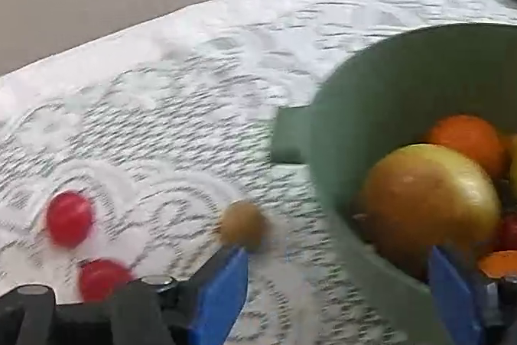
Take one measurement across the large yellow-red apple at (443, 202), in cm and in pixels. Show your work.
Real span: about 6.5 cm
Edges: (361, 223), (495, 189)
Apparent span = sqrt((495 - 361)^2 + (223 - 189)^2) = 138 px
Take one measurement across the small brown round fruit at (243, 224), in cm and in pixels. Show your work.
Real span: about 2.7 cm
Edges: (218, 219), (268, 230)
Apparent span = sqrt((268 - 218)^2 + (230 - 219)^2) = 51 px
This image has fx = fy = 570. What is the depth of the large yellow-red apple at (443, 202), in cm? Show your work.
Distance from the camera = focal length * real span / apparent span = 570 * 6.5 / 138 = 26.8 cm
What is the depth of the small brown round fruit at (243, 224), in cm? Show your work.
Distance from the camera = focal length * real span / apparent span = 570 * 2.7 / 51 = 30.2 cm
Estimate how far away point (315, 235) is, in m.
0.304
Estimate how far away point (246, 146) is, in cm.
36.3
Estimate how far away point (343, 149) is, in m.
0.278
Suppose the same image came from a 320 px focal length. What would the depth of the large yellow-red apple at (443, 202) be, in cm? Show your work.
Distance from the camera = focal length * real span / apparent span = 320 * 6.5 / 138 = 15.1 cm
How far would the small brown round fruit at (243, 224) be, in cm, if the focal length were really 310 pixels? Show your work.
Distance from the camera = focal length * real span / apparent span = 310 * 2.7 / 51 = 16.4 cm
